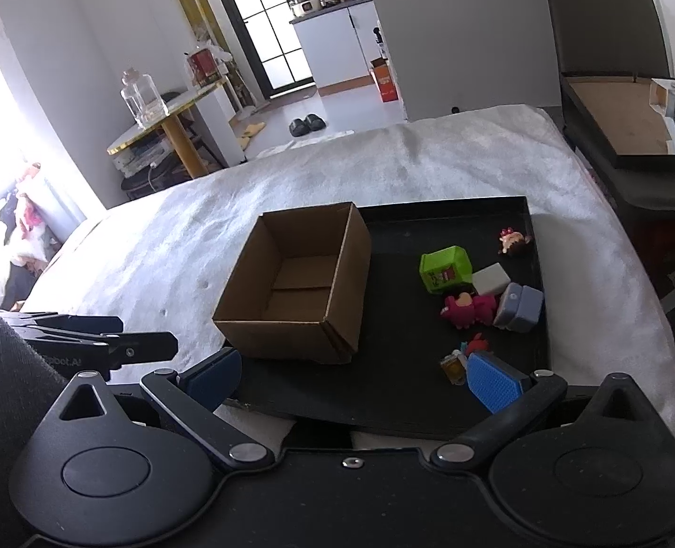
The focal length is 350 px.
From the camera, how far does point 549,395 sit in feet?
0.23

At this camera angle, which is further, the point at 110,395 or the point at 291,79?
the point at 291,79

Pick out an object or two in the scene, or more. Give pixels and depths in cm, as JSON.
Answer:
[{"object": "white fluffy blanket", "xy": [295, 176], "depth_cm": 78.4}, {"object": "grey-lilac block", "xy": [520, 306], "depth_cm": 32.3}, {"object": "small doll", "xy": [513, 242], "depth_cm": 39.2}, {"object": "white block", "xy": [490, 278], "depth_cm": 38.1}, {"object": "green cube", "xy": [445, 269], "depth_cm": 37.5}, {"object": "flat board", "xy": [617, 115], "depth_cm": 50.3}]

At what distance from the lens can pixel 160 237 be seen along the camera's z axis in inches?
32.18

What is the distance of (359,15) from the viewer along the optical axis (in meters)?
2.08

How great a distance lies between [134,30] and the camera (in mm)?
1349

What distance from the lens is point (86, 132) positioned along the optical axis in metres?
1.38

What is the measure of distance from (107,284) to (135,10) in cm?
165.3

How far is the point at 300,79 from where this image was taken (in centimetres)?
298.8

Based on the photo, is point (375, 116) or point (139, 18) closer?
point (139, 18)

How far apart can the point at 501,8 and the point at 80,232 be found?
203.9 cm

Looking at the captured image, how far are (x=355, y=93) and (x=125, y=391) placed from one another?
9.058ft

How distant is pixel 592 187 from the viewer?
1.397 feet

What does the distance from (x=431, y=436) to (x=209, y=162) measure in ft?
6.18

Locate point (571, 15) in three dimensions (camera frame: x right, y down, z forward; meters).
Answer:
(0.552, -0.616, 0.523)

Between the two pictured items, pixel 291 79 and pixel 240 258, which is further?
pixel 291 79

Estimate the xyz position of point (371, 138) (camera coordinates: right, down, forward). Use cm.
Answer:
(7.9, -32.2, 79.3)

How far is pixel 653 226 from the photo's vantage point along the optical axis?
40.6 centimetres
